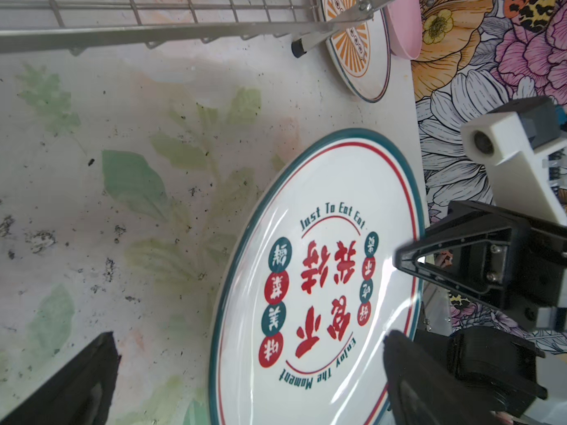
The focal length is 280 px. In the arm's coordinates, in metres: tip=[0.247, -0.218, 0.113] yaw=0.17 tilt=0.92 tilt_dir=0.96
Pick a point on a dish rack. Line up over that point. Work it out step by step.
Dish rack: pixel (73, 1)
Spot straight below the gripper: (219, 337)
Offset right in the picture ≈ -0.043 m
Offset up in the picture ≈ 0.159 m
Picture right, in the arm's axes = (cos(yaw), sin(yaw)) = (cos(0.17), sin(0.17)) = (0.986, 0.169)
Picture up, in the arm's axes = (-sin(yaw), cos(yaw)) = (-0.169, 0.986)
Move = offset right × picture right + offset up × picture up = -0.043 × (0.986, 0.169) + 0.159 × (-0.169, 0.986) = (-0.069, 0.150) m
Goal = tip + move = (0.247, -0.218) + (-0.069, 0.150) = (0.178, -0.068) m
Distance to move = √((-0.069)² + 0.150²) = 0.165 m
Already lined up (within 0.02 m)? 0.165 ≥ 0.02, so no
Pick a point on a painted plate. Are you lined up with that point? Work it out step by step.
Painted plate: pixel (315, 293)
Spot straight below the gripper: (219, 337)
Offset right in the picture ≈ 0.082 m
Offset up in the picture ≈ 0.001 m
Picture right, in the arm's axes = (cos(yaw), sin(yaw)) = (cos(0.17), sin(0.17)) = (0.986, 0.169)
Picture up, in the arm's axes = (-sin(yaw), cos(yaw)) = (-0.169, 0.986)
Move = offset right × picture right + offset up × picture up = 0.082 × (0.986, 0.169) + 0.001 × (-0.169, 0.986) = (0.081, 0.015) m
Goal = tip + move = (0.247, -0.218) + (0.081, 0.015) = (0.328, -0.203) m
Distance to move = √(0.081² + 0.015²) = 0.082 m
Lined up (within 0.02 m)? 0.082 ≥ 0.02, so no
